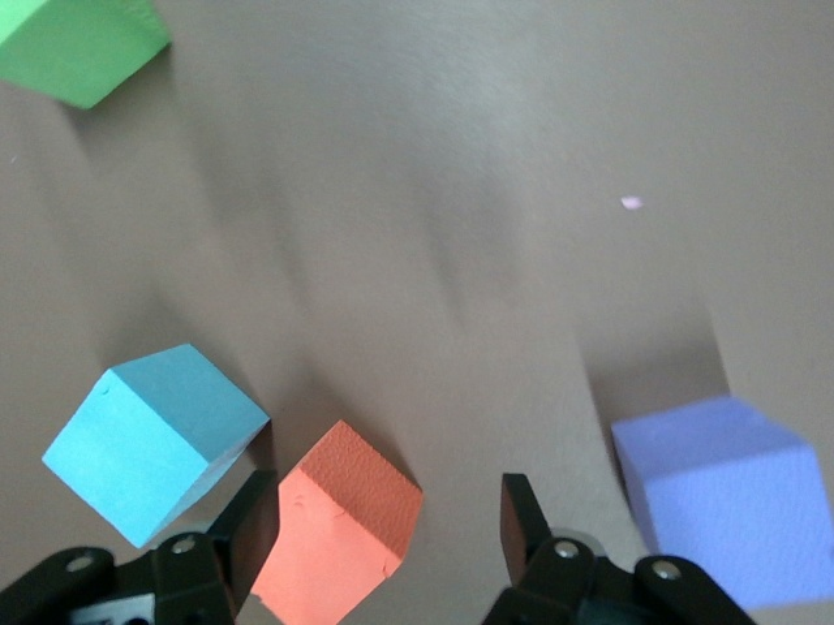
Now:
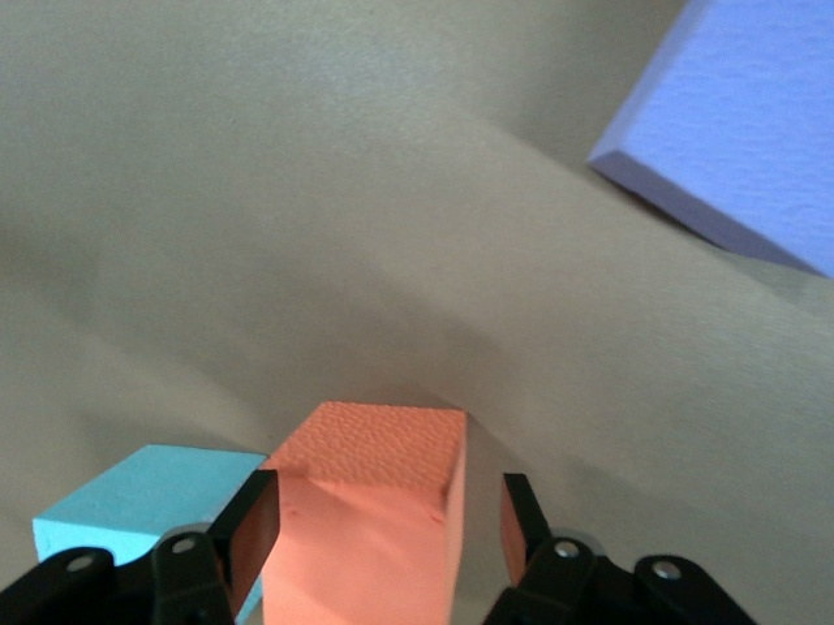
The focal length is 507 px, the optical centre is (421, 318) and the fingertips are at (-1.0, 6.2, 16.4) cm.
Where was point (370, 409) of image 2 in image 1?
[368, 450]
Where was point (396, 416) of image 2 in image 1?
[383, 469]
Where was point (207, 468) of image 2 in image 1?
[229, 402]
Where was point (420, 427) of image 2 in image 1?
[396, 491]
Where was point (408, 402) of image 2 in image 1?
[392, 460]
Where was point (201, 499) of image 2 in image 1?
[223, 432]
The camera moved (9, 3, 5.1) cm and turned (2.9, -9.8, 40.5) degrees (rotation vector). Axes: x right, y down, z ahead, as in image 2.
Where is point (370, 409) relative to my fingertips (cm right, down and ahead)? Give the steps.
Same point in image 1: (368, 450)
Lens distortion: small
Corrected for the turn = (368, 450) rotated by (-2.9, 9.8, -40.5) degrees = (558, 451)
Shift in x = 558 − 370 = 188 px
Pixels from centre = 558 − 421 = 137 px
Depth = (focal length × move right − pixels from centre × move ahead) / shift = (507 × 9 − 137 × 5.1) / 188 = (4563 − 698.7) / 188 = 3864.3 / 188 = 20.6 cm
Right of the camera = (x − centre x) × depth / focal length = (370 − 421) × 20.6 / 507 = -2.1 cm
Down from the camera = (y − centre y) × depth / focal length = (409 − 318) × 20.6 / 507 = 3.7 cm
From the fingertips = (right, down, depth) − fingertips = (-2.1, 3.7, 20.6) − (-1.0, 6.2, 16.4) = (-1.1, -2.5, 4.2) cm
Is that point where the fingertips would close? no
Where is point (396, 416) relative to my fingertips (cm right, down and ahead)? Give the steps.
Same point in image 1: (383, 469)
Lens distortion: small
Corrected for the turn = (383, 469) rotated by (-2.9, 9.8, -40.5) degrees = (583, 457)
Shift in x = 583 − 396 = 187 px
Pixels from centre = 583 − 421 = 162 px
Depth = (focal length × move right − pixels from centre × move ahead) / shift = (507 × 9 − 162 × 5.1) / 187 = (4563 − 826.2) / 187 = 3736.8 / 187 = 20.0 cm
Right of the camera = (x − centre x) × depth / focal length = (396 − 421) × 20.0 / 507 = -1.0 cm
Down from the camera = (y − centre y) × depth / focal length = (416 − 318) × 20.0 / 507 = 3.9 cm
From the fingertips = (right, down, depth) − fingertips = (-1.0, 3.9, 20.0) − (-1.0, 6.2, 16.4) = (0.0, -2.3, 3.6) cm
Is that point where the fingertips would close? no
